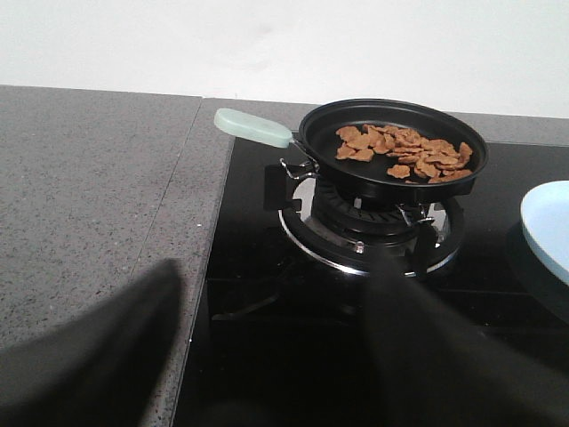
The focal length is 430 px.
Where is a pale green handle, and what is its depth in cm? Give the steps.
Pixel: (253, 129)
Edges: (215, 117), (292, 140)
Apparent size = sqrt((292 - 215)^2 + (140 - 117)^2) = 80 px
Physical size ≈ 6.4 cm
Distance = focal length * physical size / apparent size = 430 * 6.4 / 80 = 34.4 cm
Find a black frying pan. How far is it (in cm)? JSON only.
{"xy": [391, 156], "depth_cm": 39.8}
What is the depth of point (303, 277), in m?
0.363
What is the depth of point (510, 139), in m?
0.601
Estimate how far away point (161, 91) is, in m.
0.649
